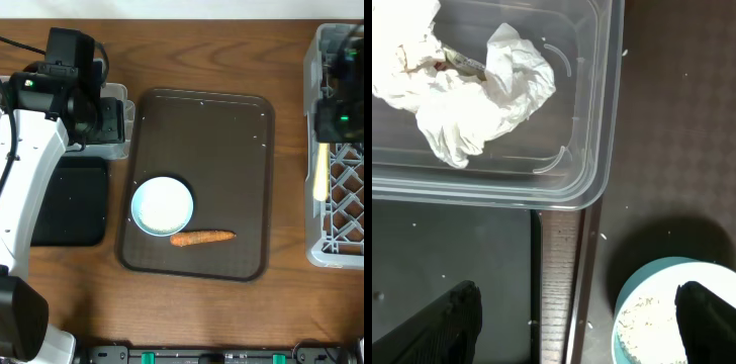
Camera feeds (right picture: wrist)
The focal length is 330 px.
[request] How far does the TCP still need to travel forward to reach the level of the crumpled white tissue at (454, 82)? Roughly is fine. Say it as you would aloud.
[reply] five inches
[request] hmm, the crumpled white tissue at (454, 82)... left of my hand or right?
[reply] left
